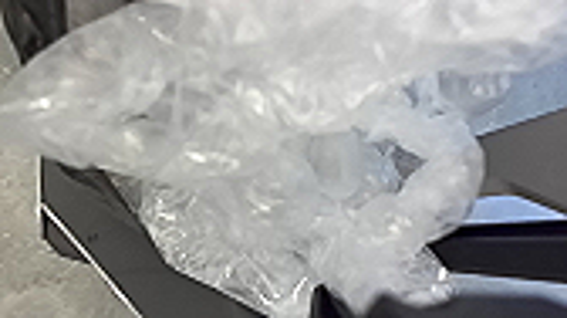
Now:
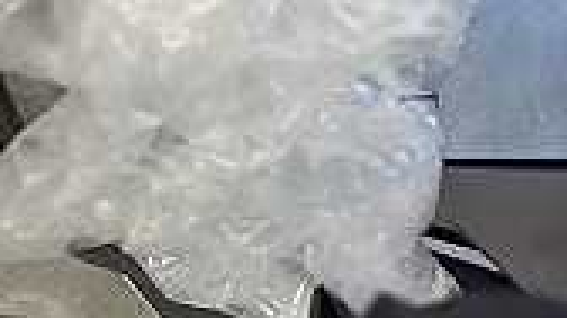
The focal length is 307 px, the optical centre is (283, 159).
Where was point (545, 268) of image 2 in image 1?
out of view
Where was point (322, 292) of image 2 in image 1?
on the gripper
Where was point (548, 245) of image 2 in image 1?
out of view
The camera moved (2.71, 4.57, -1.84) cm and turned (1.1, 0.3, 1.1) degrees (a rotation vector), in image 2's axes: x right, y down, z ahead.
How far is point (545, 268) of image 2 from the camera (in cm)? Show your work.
Same point in image 1: out of view, so can't triangulate
Depth ≈ 21.5 cm
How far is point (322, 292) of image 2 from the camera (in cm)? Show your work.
Same point in image 1: it moves with the camera, so can't triangulate
Depth ≈ 11.2 cm
